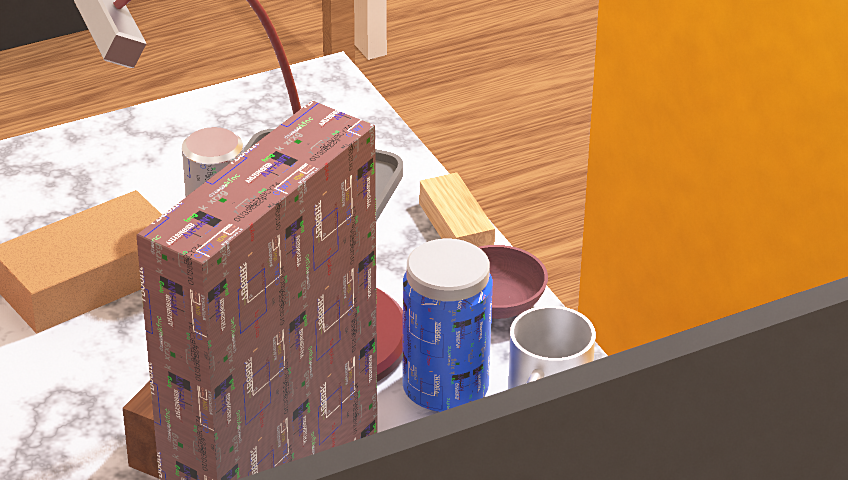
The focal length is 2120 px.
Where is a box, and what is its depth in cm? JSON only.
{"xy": [266, 304], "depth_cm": 149.0}
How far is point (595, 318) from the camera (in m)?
2.564
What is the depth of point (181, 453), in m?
1.528
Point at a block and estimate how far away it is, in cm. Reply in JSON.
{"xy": [455, 210], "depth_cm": 193.2}
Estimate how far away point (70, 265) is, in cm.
183.5
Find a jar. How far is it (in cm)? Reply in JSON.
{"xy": [446, 324], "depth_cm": 169.0}
